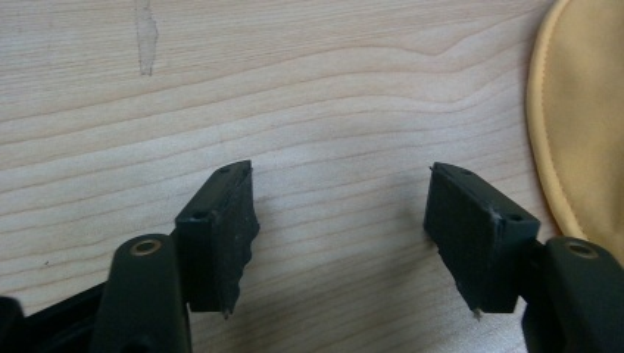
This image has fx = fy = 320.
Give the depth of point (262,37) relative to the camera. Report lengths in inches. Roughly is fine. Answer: 6 inches
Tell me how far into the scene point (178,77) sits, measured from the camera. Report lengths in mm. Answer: 131 millimeters
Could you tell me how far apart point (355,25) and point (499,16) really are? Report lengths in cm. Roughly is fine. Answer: 7 centimeters
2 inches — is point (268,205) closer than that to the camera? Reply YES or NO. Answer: NO
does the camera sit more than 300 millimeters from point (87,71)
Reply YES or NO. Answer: NO
